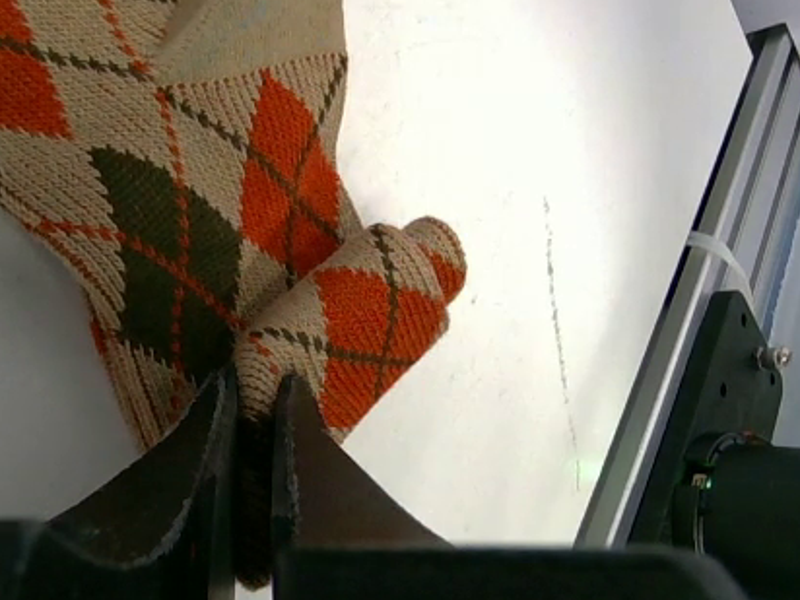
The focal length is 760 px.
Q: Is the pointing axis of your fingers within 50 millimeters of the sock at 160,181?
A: Yes.
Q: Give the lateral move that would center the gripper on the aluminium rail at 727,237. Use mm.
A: Looks like 205 millimeters to the right.
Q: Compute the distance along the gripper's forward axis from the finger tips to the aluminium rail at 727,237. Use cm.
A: Roughly 16.7 centimeters.
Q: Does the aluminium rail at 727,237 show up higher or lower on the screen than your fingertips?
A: The aluminium rail at 727,237 is higher in the image.
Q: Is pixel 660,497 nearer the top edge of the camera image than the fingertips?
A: No.
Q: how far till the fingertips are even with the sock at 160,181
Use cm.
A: Around 3.1 centimeters forward.
